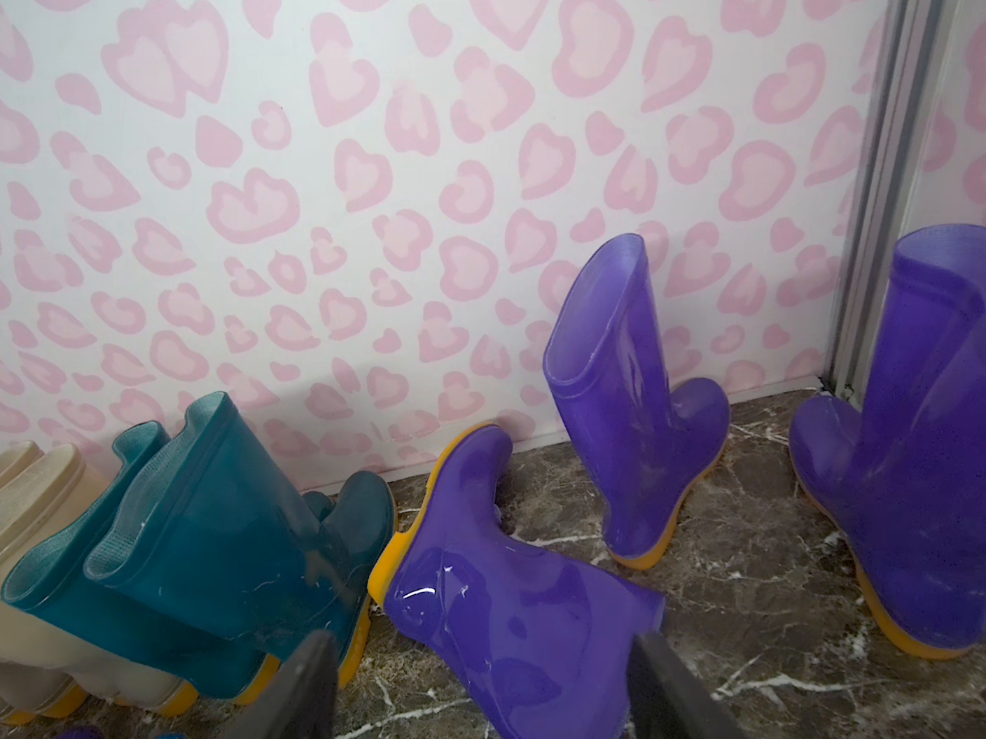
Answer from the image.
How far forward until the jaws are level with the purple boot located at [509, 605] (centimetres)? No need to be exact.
Approx. 25 cm
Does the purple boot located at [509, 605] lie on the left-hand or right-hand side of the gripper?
Right
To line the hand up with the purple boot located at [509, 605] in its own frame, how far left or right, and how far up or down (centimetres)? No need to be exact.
Right: 3 cm, down: 28 cm
